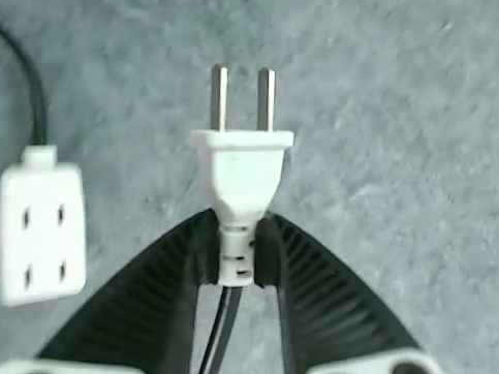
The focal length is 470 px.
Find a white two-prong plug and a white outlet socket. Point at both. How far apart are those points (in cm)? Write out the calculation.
White two-prong plug: pixel (239, 158), depth ≈ 12.6 cm
White outlet socket: pixel (42, 235), depth ≈ 19.4 cm
Gap in the image plane ≈ 9.3 cm
Depth gap = 19.4 - 12.6 = 6.8 cm
Total distance = √(gap in the image plane² + depth gap²) = √(9.3² + 6.8²) = 11.5 cm
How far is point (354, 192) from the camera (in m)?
0.265
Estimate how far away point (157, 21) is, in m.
0.230
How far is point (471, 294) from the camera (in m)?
0.287
